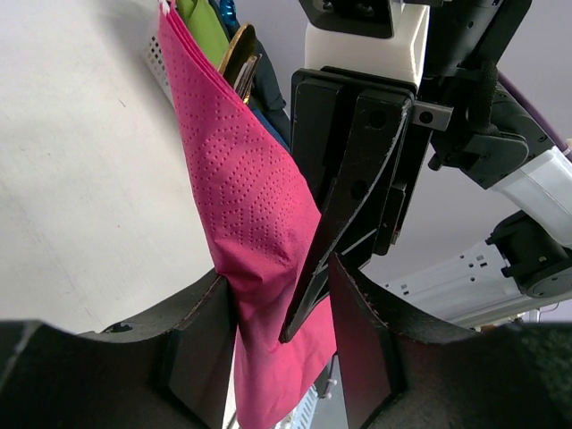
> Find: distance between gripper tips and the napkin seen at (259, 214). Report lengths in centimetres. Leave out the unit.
3.4
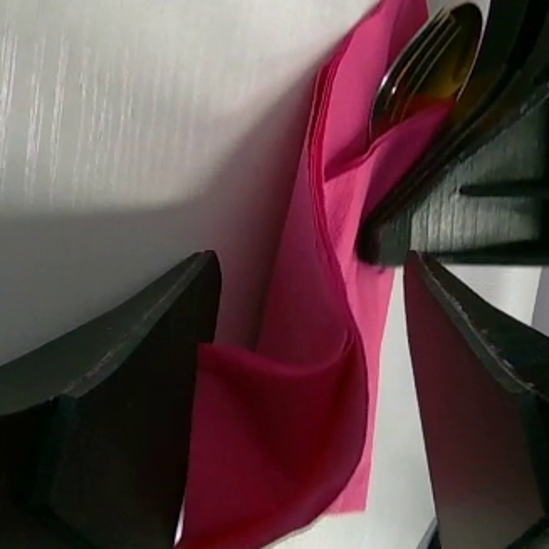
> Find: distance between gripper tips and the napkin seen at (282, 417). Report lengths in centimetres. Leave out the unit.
3.5
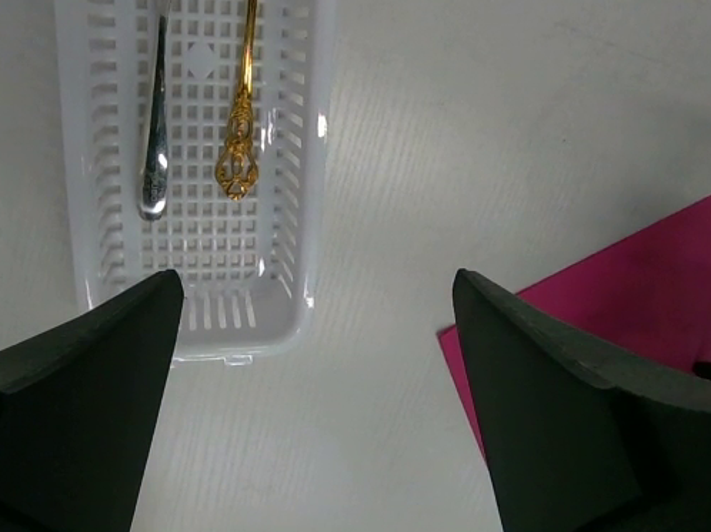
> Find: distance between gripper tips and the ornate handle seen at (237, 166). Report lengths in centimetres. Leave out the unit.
13.9
